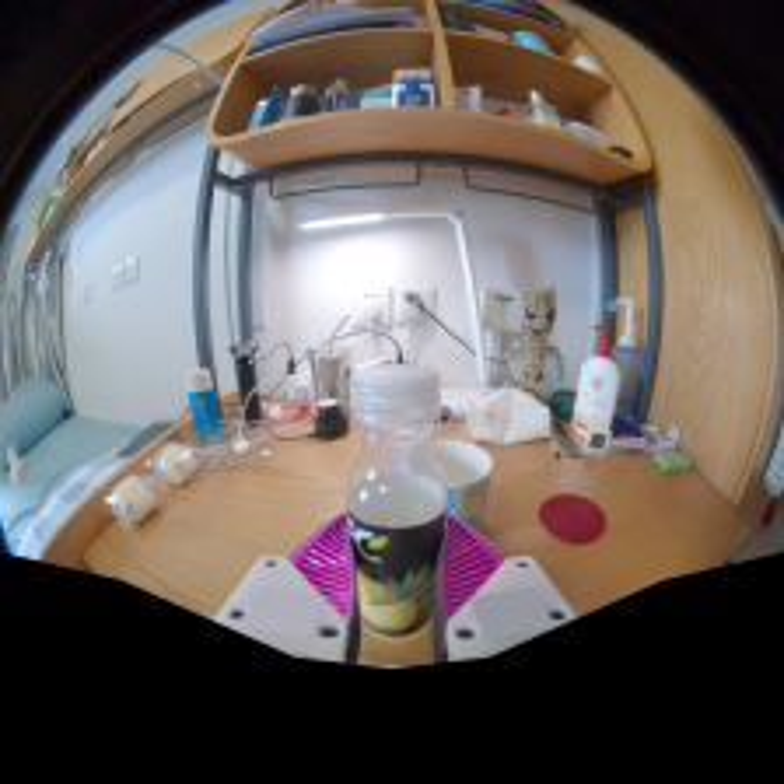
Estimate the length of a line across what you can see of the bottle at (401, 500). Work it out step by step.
True size ≈ 3.7 cm
Opposite edges: (348, 500), (446, 500)
Apparent size = 446 − 348 = 98 px
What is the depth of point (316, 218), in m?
0.587
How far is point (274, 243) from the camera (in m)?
0.605
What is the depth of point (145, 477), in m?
0.285
